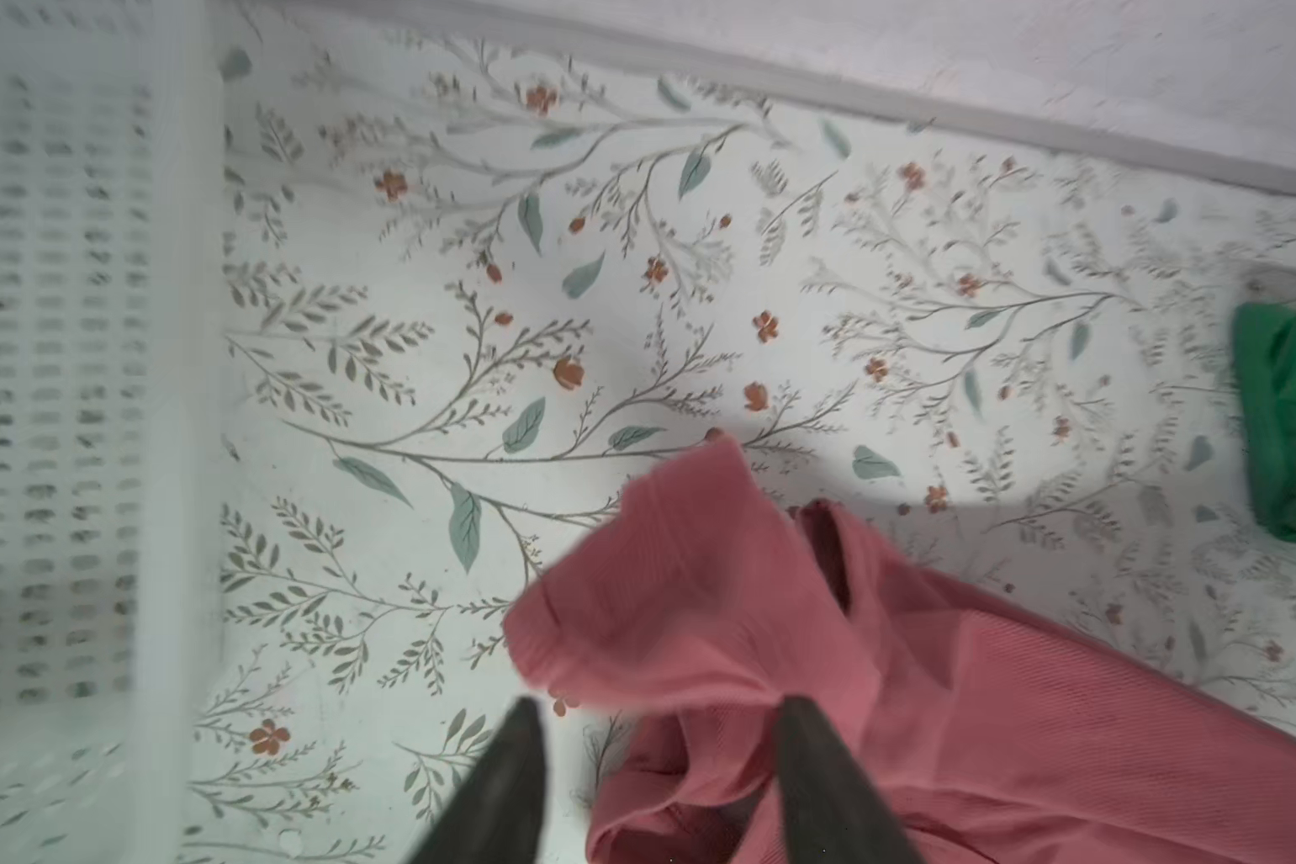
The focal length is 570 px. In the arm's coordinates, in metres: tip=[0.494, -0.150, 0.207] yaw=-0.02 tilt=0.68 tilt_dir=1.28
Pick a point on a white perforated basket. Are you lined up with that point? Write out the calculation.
White perforated basket: at (64, 85)
Where the gripper would land if lowered vertically: (585, 594)
Offset right in the picture ≈ -0.239 m
Offset up in the picture ≈ 0.215 m
Picture right, in the arm's axes = (cos(yaw), sin(yaw)) = (cos(-0.02), sin(-0.02)) = (1.000, -0.020)
Picture up, in the arm's axes = (-sin(yaw), cos(yaw)) = (0.020, 1.000)
Move = offset right × picture right + offset up × picture up = -0.239 × (1.000, -0.020) + 0.215 × (0.020, 1.000) = (-0.235, 0.220) m
New position = tip + move = (0.494, -0.150) + (-0.235, 0.220) = (0.259, 0.070) m
Length of the move = √((-0.235)² + 0.220²) = 0.322 m
Lined up (within 0.02 m)? 0.322 ≥ 0.02, so no
